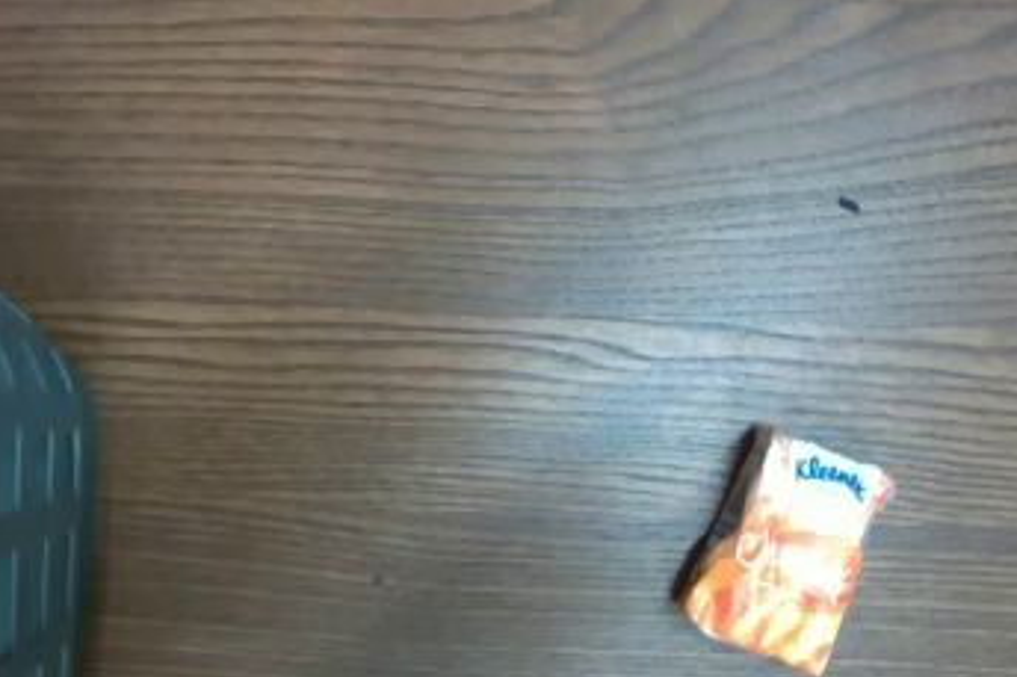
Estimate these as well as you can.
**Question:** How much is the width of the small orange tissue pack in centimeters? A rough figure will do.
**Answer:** 5 cm

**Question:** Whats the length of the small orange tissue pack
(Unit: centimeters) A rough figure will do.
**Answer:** 7 cm

